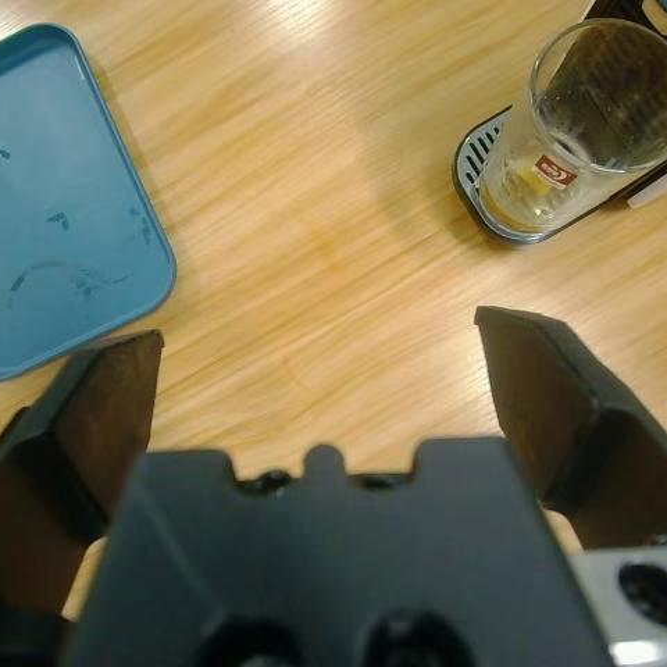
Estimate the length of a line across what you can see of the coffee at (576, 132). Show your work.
Physical size ≈ 6.2 cm
Edge pixels: (518, 101), (650, 173)
Apparent size = √((650 - 518)² + (173 - 101)²) = 150 px
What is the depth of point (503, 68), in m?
0.285
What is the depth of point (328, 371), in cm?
28.0
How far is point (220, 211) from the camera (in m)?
0.290
